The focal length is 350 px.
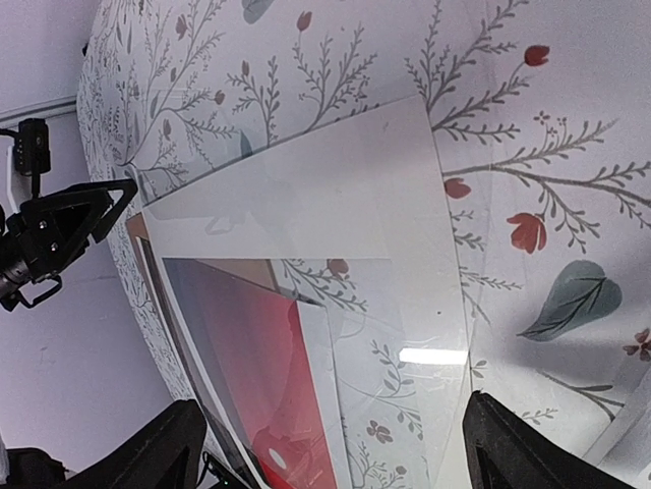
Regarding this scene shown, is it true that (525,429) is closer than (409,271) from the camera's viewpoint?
Yes

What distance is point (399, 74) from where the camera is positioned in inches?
3.76

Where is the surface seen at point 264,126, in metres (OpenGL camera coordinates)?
(-0.027, 0.051, -0.145)

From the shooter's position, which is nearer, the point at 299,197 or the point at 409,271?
the point at 409,271

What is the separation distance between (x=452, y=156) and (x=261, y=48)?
9.4 centimetres

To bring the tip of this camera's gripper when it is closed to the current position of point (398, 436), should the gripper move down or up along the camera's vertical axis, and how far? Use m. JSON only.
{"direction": "down", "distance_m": 0.043}

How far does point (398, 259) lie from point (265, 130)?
8.0 centimetres

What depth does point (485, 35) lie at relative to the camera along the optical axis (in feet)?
0.242

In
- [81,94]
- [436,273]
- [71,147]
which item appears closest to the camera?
[436,273]

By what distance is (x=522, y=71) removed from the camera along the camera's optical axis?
0.233 ft

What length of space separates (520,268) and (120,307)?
0.697m

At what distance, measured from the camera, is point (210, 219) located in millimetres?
205

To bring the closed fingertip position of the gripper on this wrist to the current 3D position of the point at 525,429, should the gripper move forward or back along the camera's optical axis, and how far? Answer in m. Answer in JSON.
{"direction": "back", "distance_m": 0.026}

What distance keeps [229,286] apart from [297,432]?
11.8 centimetres

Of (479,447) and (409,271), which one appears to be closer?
(479,447)

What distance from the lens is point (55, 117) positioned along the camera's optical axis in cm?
51.4

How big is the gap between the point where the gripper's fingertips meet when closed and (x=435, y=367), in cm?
4.9

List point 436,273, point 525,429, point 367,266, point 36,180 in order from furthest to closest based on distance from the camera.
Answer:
point 36,180
point 367,266
point 436,273
point 525,429

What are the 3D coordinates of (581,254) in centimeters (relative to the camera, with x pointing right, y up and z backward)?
(6.7, -0.3, -7.5)

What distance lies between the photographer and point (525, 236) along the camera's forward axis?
0.280ft

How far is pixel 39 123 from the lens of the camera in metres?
0.237

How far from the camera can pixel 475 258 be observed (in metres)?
0.098

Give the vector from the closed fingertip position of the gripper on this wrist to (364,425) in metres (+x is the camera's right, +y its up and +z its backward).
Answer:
(0.019, -0.045, -0.074)

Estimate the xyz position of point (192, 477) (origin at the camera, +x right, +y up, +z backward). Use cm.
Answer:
(-4.2, -7.3, -8.5)

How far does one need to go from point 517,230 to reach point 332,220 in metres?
0.070

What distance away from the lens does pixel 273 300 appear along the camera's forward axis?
18.5cm

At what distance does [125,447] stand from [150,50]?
254 mm
